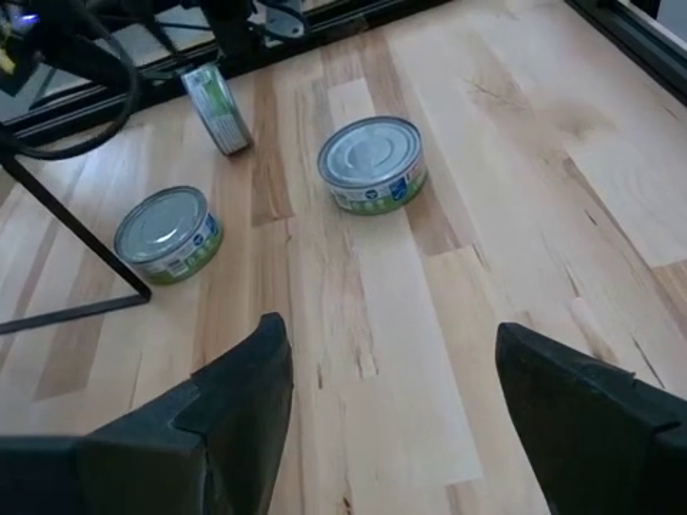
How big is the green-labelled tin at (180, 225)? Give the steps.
True size ≈ 8.0 cm
Endpoints: (136, 270), (206, 200)
Apparent size = √((206 − 136)² + (270 − 200)²) = 99 px
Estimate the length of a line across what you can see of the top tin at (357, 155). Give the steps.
True size ≈ 8.4 cm
Endpoints: (318, 166), (420, 138)
Apparent size = √((420 − 318)² + (166 − 138)²) = 106 px
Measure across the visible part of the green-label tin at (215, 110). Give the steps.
True size ≈ 3.6 cm
Endpoints: (200, 118), (233, 101)
Apparent size = √((233 − 200)² + (118 − 101)²) = 37 px
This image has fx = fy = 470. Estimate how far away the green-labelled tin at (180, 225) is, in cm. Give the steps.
Distance from the camera = focal length × true size / apparent size = 470 × 8.0 / 99 = 38.0 cm
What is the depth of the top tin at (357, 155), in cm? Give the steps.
Distance from the camera = focal length × true size / apparent size = 470 × 8.4 / 106 = 37.2 cm
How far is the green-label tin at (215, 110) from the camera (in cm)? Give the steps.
Distance from the camera = focal length × true size / apparent size = 470 × 3.6 / 37 = 45.7 cm
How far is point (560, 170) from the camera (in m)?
0.347
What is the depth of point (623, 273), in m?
0.282
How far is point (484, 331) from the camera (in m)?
0.284
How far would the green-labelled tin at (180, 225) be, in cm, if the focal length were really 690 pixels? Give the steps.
Distance from the camera = focal length × true size / apparent size = 690 × 8.0 / 99 = 55.8 cm
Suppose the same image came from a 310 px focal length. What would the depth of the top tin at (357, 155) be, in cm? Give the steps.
Distance from the camera = focal length × true size / apparent size = 310 × 8.4 / 106 = 24.6 cm
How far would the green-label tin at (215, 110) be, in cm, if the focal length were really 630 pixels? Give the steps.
Distance from the camera = focal length × true size / apparent size = 630 × 3.6 / 37 = 61.3 cm
